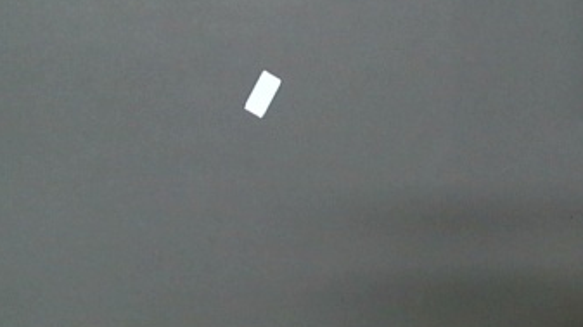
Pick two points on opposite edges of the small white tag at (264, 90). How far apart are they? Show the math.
Real size ≈ 3.9 cm
Opposite edges: (252, 115), (272, 75)
Apparent size = √((272 - 252)² + (115 - 75)²) = 45 px
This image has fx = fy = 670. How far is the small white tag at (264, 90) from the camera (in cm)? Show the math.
Depth = focal length · real size / apparent size = 670 · 3.9 / 45 = 58.1 cm
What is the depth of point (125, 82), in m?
0.573
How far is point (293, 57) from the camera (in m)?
0.570
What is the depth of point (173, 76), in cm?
57.2
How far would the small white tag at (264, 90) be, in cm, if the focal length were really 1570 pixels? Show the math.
Depth = focal length · real size / apparent size = 1570 · 3.9 / 45 = 136.1 cm
